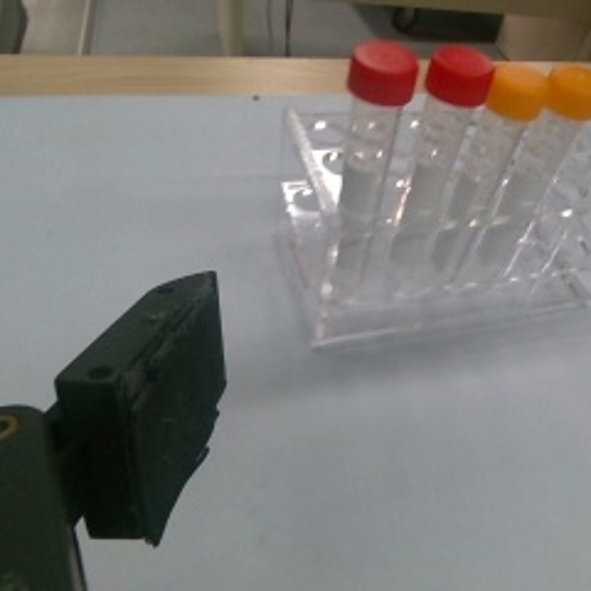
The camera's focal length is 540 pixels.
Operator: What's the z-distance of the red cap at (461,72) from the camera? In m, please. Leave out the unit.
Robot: 0.163
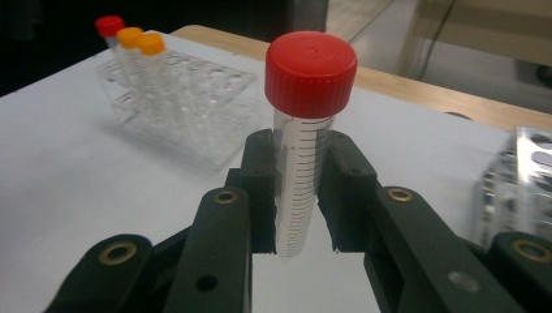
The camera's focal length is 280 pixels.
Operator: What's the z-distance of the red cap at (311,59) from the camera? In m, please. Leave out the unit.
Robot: 0.060
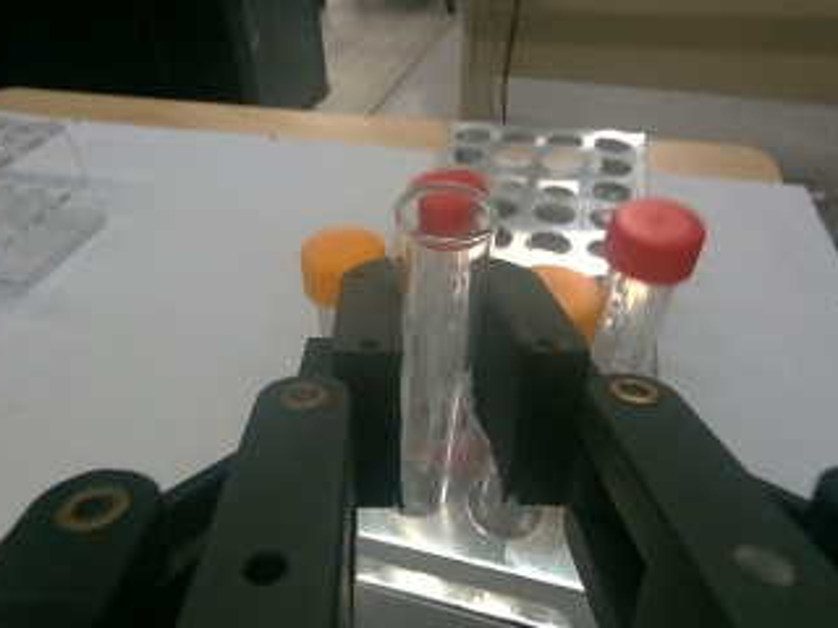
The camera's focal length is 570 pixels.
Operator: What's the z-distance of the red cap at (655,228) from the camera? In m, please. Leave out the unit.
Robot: 0.129
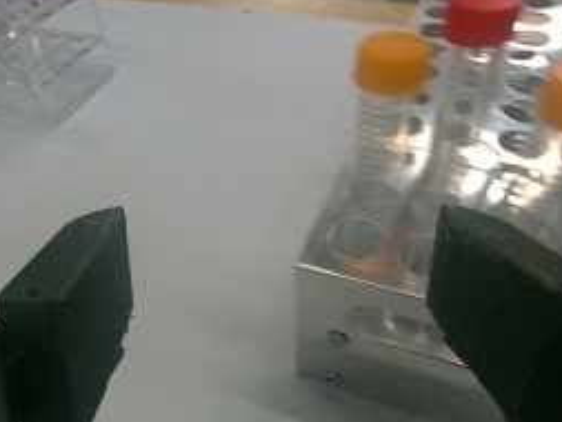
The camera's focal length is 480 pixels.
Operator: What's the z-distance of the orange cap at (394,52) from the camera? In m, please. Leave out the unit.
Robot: 0.134
